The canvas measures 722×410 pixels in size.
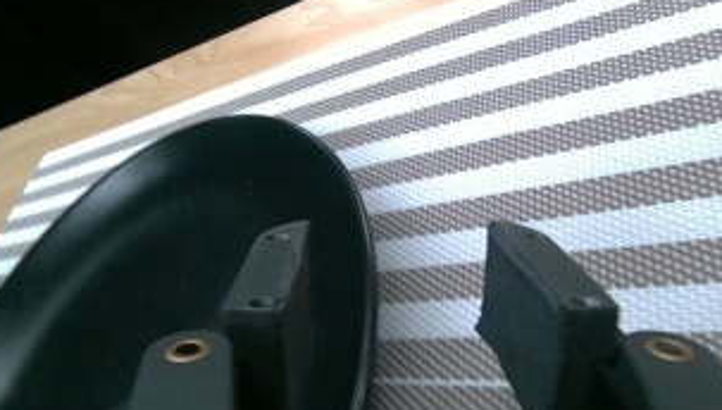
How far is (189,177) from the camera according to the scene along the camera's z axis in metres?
0.224

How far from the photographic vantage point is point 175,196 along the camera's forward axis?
227 millimetres

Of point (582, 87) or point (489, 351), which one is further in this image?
point (582, 87)

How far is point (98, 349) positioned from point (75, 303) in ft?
0.105

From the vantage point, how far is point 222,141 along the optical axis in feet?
0.698

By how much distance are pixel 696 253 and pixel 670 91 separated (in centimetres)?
5.1

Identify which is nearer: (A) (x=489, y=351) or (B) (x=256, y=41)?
(A) (x=489, y=351)

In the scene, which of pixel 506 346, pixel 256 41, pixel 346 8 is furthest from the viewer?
pixel 256 41

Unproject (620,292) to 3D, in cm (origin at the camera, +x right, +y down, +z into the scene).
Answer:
(6.2, 2.1, 12.3)

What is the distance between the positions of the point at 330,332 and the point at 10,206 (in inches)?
13.20

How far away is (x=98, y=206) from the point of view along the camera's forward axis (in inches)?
9.28

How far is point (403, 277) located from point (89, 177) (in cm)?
24.8

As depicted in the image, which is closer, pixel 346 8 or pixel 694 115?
pixel 694 115

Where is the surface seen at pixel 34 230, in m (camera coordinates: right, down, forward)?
(-0.207, 0.016, 0.323)

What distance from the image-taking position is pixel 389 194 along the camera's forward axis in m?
0.181

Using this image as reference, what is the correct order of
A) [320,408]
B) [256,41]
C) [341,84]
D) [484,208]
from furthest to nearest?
[256,41]
[341,84]
[484,208]
[320,408]

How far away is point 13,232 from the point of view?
34.0cm

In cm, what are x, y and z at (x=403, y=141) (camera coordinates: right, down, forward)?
(1.6, -2.3, 19.2)

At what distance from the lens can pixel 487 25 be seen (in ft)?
0.668

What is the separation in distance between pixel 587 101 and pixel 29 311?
240mm

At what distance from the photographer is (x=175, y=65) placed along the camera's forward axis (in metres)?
0.354

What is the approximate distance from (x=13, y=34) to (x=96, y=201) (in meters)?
1.225

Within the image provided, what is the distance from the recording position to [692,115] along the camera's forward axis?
0.139m
